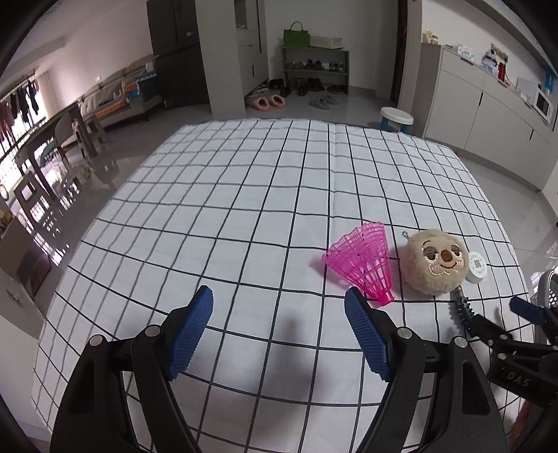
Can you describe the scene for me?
A white table with a dark grid pattern fills most of the view, with a few small items gathered on its right side, including a pink ridged object and a round brown plush. Black gripper fingers with blue tips reach in from the bottom. Behind the table is a room with a rack, some footwear on the floor and white cabinets on the right.
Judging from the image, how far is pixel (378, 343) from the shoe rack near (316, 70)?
Estimated: 2.727 m.
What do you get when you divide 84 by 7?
Dividing 84 by 7 gives 12.
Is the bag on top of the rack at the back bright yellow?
No, it's green.
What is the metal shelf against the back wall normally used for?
It is normally used for storing things such as shoes and bags off the floor.
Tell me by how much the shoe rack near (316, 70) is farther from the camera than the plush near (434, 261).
Just about 1.788 m.
